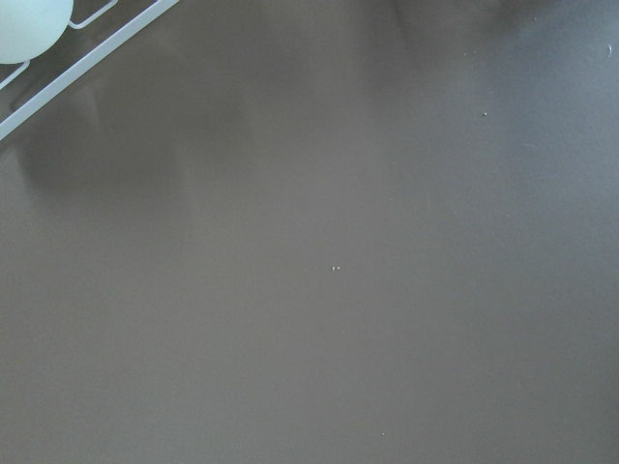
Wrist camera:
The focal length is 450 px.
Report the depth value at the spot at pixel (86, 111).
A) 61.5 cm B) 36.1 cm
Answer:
B
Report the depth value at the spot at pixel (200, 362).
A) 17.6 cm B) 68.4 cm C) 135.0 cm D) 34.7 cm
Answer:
D
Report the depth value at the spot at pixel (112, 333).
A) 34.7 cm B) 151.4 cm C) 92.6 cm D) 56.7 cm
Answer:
A
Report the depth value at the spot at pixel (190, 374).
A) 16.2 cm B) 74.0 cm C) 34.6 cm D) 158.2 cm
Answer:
C
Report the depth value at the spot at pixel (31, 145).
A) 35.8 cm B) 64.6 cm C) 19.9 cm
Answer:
A
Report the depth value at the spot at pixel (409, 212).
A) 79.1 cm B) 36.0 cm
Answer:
B
